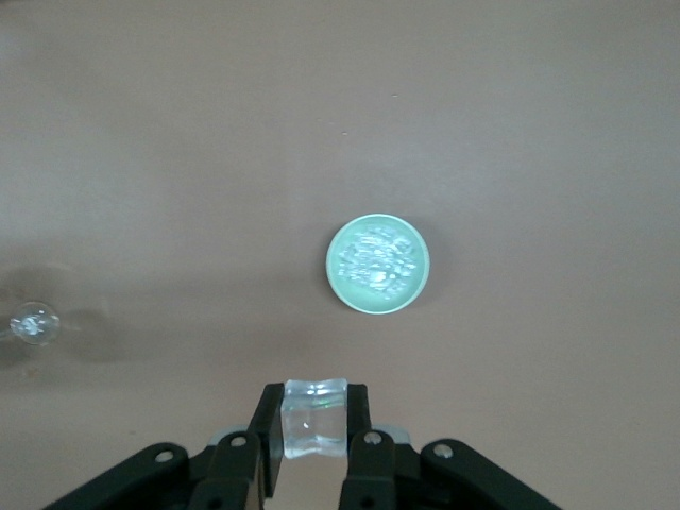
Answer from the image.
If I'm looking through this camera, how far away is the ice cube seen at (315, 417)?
roughly 14.5 centimeters
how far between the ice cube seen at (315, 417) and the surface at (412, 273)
roughly 43.8 centimeters
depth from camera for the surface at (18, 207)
roughly 60.5 centimeters
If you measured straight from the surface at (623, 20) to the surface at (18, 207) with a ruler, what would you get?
roughly 90.1 centimeters
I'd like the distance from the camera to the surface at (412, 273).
roughly 56.9 centimeters
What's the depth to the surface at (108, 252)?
roughly 60.9 centimeters
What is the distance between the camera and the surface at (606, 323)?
roughly 59.9 centimeters
